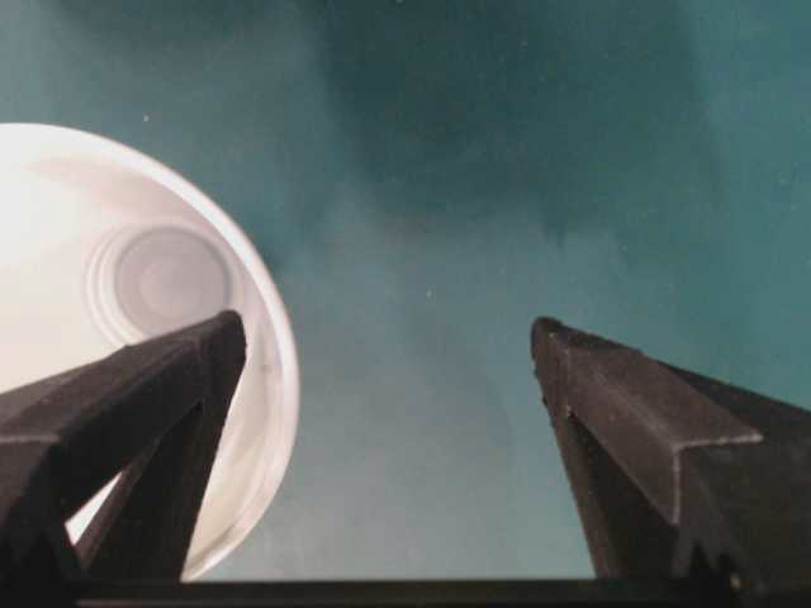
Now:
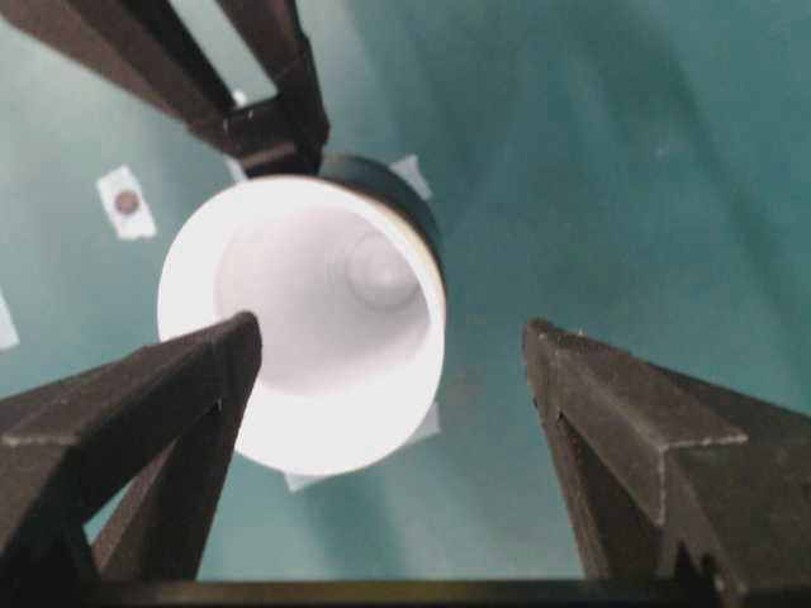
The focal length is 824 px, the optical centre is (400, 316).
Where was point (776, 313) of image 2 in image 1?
[710, 174]
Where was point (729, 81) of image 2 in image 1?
out of view
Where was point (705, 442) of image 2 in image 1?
on the gripper
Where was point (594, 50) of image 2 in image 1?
out of view
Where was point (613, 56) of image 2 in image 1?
out of view
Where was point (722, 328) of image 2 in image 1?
[627, 191]
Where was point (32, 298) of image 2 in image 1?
out of view
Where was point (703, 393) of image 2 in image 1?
on the gripper
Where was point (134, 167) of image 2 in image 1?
out of view
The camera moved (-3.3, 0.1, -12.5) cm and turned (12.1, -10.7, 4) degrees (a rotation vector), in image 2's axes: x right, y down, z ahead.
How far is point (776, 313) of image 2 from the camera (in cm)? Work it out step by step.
In image 1: (710, 174)
Lens distortion: small
Corrected for the turn = (710, 174) rotated by (-12.1, 10.7, -4) degrees = (888, 316)
Shift in x = 888 - 776 = 112 px
Pixels from centre = 888 - 400 = 488 px
Depth = (focal length * move right - pixels from centre * move ahead) / shift = (824 * (-3.3) - 488 * (-12.5)) / 112 = (-2719.2 - (-6100)) / 112 = 3380.8 / 112 = 30.2 cm
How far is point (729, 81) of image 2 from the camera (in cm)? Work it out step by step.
In image 1: out of view, so can't triangulate
Depth by eye: about 30.2 cm
